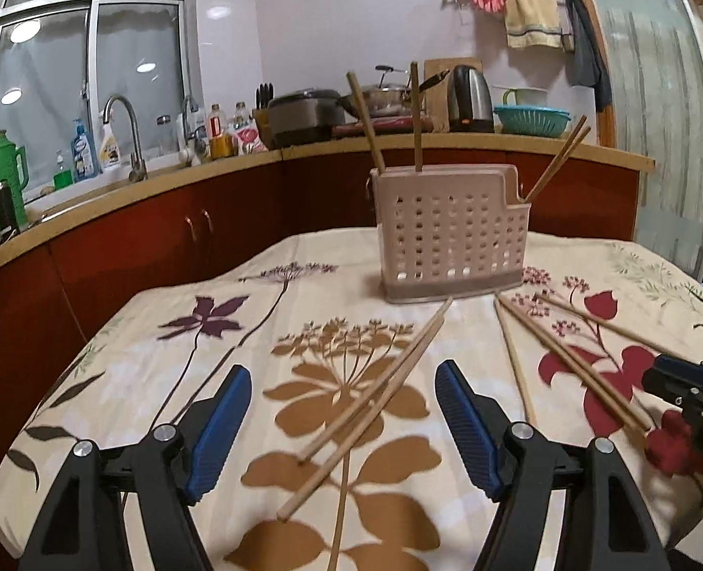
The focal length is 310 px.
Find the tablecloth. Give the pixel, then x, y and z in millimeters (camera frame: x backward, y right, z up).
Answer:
[147,348], at (-310, -244, -76)

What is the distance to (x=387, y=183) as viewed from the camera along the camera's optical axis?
0.292 m

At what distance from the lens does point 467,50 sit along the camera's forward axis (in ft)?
3.141

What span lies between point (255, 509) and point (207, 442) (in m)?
0.123

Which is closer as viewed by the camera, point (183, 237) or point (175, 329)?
point (175, 329)

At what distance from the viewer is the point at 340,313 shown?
349mm

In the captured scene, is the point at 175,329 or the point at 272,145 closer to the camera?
the point at 175,329

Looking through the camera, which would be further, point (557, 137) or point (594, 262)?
point (557, 137)

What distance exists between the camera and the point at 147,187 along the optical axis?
23.35 inches

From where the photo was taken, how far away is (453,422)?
0.096 m

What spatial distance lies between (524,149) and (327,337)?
2.146 ft

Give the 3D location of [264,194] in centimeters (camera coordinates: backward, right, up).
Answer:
(-96.0, -28.2, 29.7)

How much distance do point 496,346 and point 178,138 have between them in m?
1.467

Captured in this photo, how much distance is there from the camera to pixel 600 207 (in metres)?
0.575

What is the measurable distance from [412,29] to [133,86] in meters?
1.341

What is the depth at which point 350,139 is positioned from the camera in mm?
848

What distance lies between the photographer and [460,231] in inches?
12.39

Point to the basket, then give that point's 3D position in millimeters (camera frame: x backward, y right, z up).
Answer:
(447, 236), at (-317, 102, 51)

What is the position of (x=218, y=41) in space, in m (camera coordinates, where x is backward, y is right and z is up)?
(-1.151, -0.684, 1.291)
